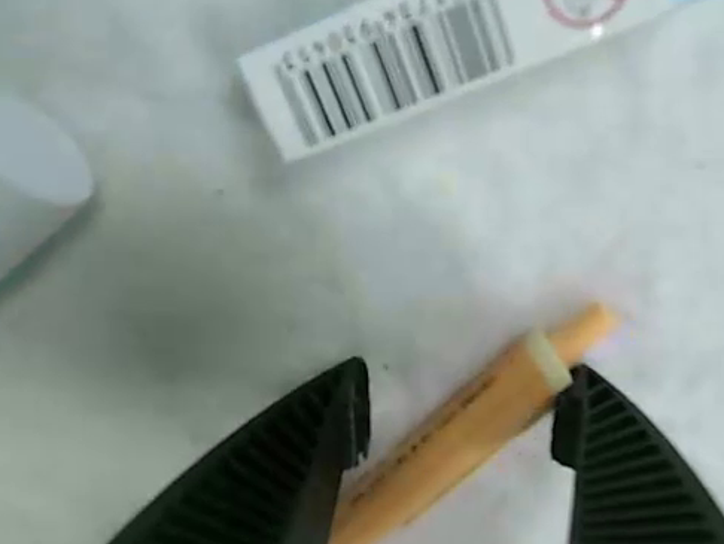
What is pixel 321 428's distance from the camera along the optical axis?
4.42 inches

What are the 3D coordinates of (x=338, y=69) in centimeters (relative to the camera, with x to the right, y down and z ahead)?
(-0.3, -3.1, 10.4)

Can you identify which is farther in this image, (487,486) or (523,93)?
(487,486)

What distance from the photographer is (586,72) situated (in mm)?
107

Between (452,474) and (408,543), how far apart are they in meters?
0.027

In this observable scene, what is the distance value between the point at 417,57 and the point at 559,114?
0.026m

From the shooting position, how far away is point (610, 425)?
10.7 centimetres

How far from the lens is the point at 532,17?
98 mm

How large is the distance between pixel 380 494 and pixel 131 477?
54mm

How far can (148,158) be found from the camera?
0.121 metres

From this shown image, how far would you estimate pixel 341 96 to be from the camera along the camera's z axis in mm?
105

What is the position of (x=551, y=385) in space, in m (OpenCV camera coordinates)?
(0.036, 0.022, 0.126)

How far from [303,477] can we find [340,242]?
0.138 ft

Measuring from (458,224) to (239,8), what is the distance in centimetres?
5.0

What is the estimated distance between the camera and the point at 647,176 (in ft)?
0.370

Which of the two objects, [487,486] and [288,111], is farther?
[487,486]

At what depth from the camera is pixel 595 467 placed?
9.9 cm

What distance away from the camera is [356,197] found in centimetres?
11.9

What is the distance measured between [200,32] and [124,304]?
5.2 centimetres

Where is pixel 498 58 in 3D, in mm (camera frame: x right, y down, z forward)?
(20, -32, 100)

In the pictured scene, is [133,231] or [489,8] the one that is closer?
[489,8]
